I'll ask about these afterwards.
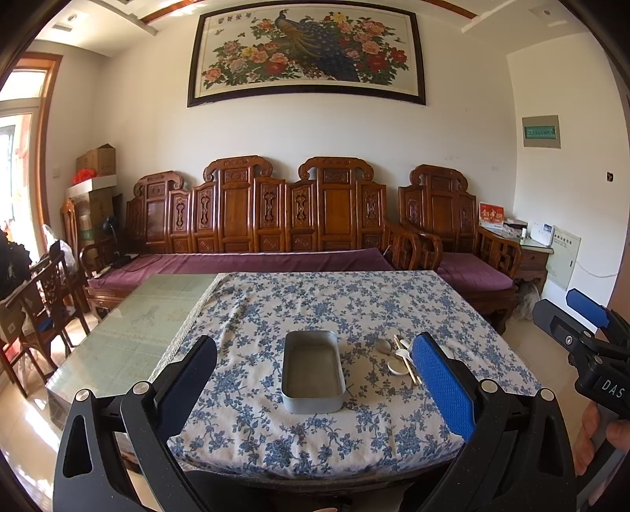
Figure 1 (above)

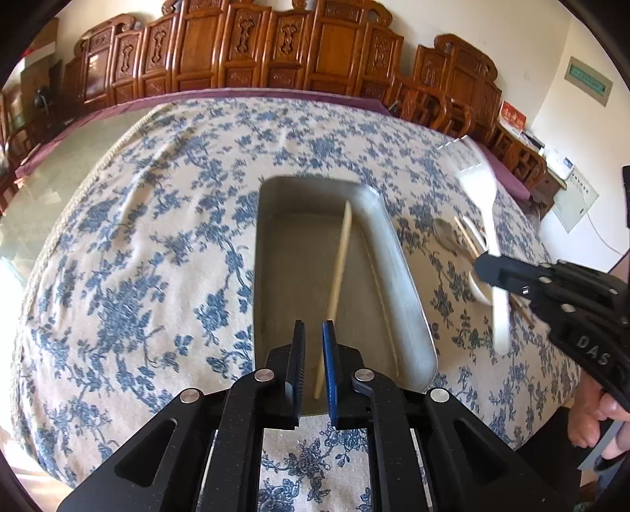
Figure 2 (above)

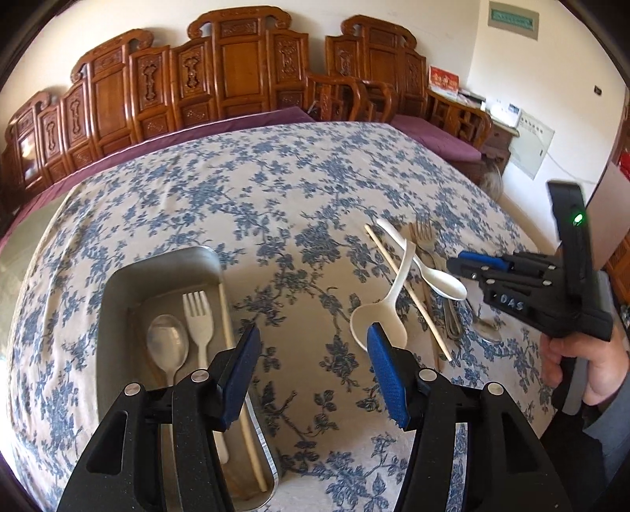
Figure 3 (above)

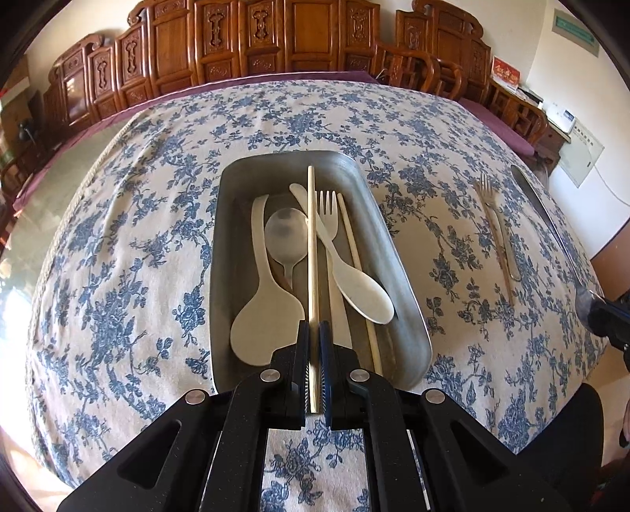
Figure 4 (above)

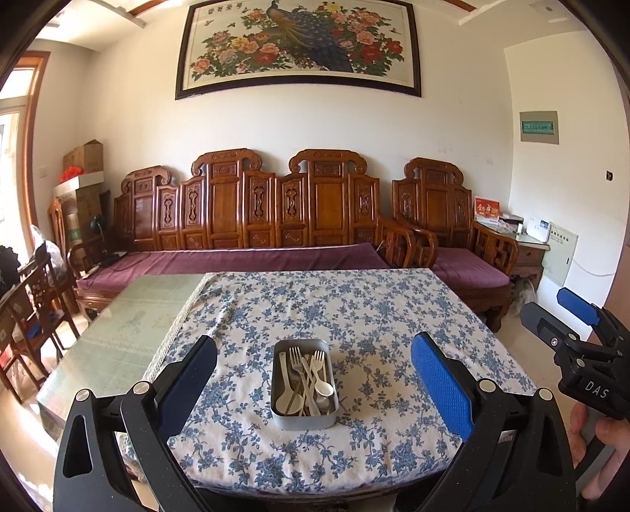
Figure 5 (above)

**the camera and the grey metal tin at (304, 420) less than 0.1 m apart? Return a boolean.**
false

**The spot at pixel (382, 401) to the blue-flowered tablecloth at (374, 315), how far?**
0.320 m

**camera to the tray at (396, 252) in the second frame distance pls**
0.203 m

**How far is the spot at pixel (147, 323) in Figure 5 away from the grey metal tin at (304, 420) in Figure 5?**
0.596 m

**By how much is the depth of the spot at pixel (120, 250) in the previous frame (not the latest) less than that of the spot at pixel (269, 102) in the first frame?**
1.221 m

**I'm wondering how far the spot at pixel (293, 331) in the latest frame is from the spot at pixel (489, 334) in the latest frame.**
0.615 m

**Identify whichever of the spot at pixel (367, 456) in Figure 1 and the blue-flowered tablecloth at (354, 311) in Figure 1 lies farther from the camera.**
the blue-flowered tablecloth at (354, 311) in Figure 1

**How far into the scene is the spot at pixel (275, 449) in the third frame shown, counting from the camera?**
0.144 m

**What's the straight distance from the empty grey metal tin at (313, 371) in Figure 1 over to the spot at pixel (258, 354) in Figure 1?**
0.150 m

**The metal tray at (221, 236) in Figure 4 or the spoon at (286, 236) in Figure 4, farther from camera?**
the spoon

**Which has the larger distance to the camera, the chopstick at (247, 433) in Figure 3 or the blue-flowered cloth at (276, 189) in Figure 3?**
the blue-flowered cloth

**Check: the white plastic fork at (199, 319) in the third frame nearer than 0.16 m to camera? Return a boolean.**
false

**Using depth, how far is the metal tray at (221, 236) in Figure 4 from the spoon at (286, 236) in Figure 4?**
0.056 m

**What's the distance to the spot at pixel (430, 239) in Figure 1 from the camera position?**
1.164 m

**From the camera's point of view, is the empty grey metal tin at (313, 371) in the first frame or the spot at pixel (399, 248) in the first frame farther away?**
the spot at pixel (399, 248) in the first frame

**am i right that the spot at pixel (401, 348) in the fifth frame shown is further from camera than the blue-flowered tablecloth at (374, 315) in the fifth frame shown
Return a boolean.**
false

